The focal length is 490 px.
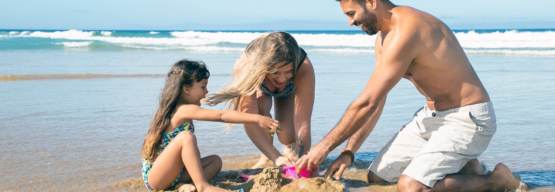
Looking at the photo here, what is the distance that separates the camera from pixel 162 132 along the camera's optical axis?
356cm

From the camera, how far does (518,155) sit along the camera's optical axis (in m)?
4.39

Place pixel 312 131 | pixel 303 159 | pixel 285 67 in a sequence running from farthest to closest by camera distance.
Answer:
1. pixel 312 131
2. pixel 285 67
3. pixel 303 159

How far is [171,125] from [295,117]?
4.11 feet

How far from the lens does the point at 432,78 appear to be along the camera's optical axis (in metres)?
3.39

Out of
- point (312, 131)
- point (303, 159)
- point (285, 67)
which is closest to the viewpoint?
point (303, 159)

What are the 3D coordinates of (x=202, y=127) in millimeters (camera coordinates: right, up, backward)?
(-878, -372, -5778)

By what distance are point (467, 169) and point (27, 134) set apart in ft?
14.5

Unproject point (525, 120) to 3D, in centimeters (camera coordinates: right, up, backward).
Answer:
(293, -29, -584)

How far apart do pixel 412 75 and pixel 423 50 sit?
25cm

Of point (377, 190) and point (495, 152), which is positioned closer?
point (377, 190)

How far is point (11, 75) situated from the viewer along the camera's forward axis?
1081 cm

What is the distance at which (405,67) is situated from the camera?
10.5 feet

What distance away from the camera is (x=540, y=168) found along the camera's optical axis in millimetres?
4022

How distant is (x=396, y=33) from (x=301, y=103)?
142cm

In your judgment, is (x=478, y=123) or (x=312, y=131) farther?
(x=312, y=131)

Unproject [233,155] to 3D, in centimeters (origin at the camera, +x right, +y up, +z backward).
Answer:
(-42, -56, -466)

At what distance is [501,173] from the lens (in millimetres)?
3446

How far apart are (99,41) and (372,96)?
30336mm

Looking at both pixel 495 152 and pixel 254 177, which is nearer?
pixel 254 177

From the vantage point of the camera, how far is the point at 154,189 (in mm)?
3507

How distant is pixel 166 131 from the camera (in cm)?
359

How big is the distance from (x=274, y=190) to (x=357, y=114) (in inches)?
30.8
